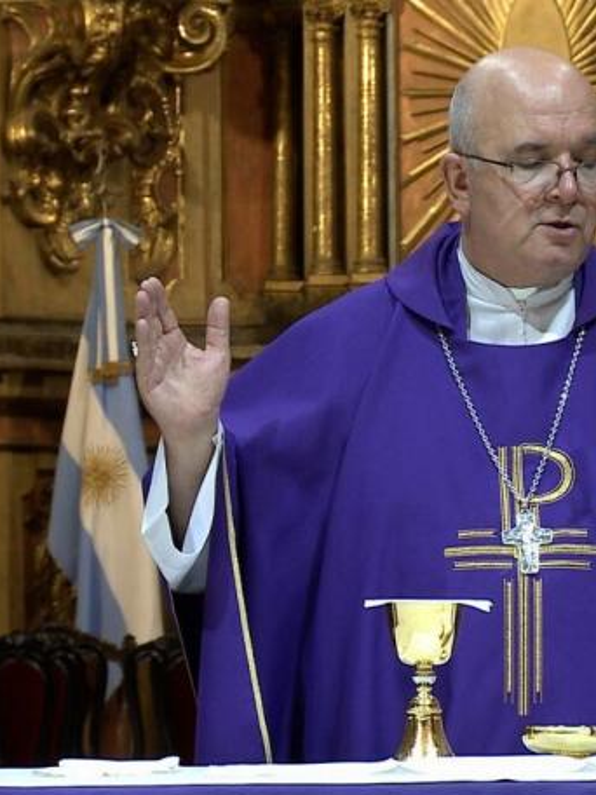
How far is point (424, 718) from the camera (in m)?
4.184
